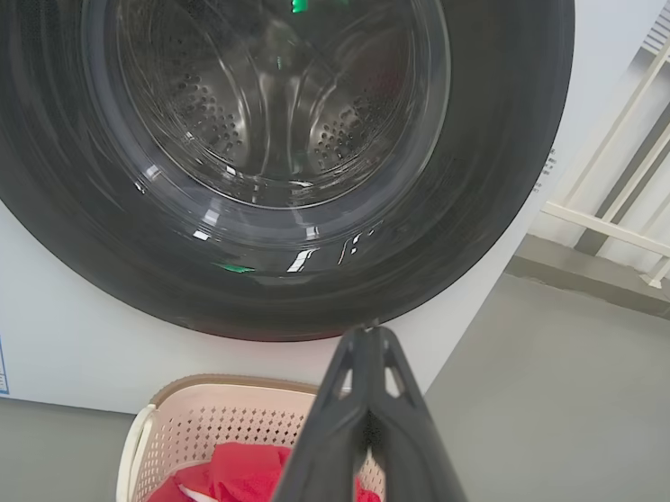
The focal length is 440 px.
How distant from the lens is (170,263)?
0.42 meters

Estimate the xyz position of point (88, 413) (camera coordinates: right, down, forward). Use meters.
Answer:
(-0.310, 0.206, 0.560)

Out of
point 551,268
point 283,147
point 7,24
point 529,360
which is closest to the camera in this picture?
point 7,24

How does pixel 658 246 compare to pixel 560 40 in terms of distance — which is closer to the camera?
pixel 560 40

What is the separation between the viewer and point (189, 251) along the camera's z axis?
1.390ft

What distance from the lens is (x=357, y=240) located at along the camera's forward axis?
0.44 metres

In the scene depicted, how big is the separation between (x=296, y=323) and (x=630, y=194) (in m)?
1.48

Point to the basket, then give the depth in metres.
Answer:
(187, 414), 0.501 metres

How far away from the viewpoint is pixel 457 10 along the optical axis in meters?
0.33

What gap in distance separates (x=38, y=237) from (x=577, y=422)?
942mm

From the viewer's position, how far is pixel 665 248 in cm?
150.3

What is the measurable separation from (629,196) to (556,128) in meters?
1.37

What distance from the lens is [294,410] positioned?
1.741 feet

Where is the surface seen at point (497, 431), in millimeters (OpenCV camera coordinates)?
(291, 324, 745)

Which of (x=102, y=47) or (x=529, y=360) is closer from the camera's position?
(x=102, y=47)

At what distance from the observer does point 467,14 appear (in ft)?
1.08

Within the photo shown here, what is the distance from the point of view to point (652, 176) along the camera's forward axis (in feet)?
4.59

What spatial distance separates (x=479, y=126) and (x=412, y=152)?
6.5 cm
